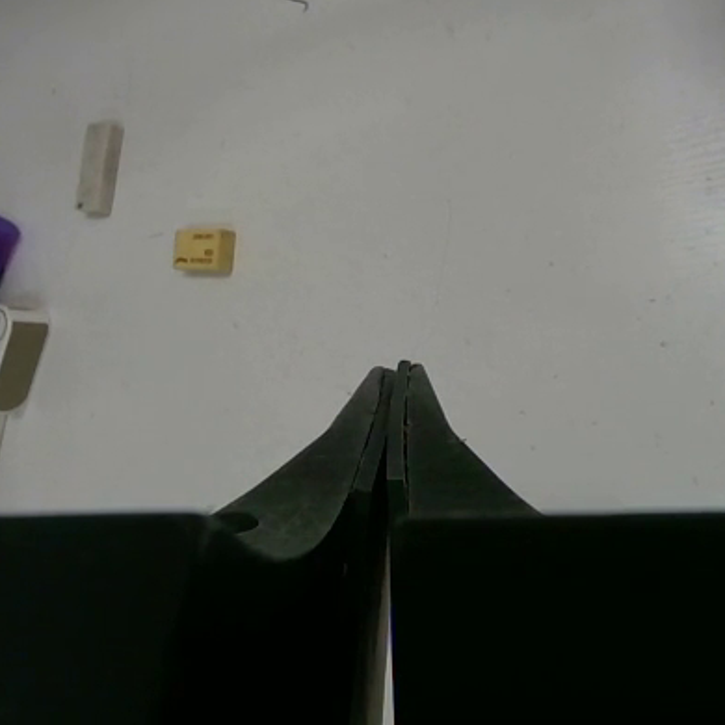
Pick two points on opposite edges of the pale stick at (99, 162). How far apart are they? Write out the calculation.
True size ≈ 5.8 cm
Opposite edges: (91, 216), (106, 122)
Apparent size = √((106 − 91)² + (216 − 122)²) = 95 px
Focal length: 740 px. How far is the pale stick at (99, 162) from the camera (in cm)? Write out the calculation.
Distance from the camera = focal length × true size / apparent size = 740 × 5.8 / 95 = 45.2 cm
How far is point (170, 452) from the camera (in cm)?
40.1
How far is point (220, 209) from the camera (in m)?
0.402
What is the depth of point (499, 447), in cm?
31.3
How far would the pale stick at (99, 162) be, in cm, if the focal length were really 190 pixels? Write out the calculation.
Distance from the camera = focal length × true size / apparent size = 190 × 5.8 / 95 = 11.6 cm
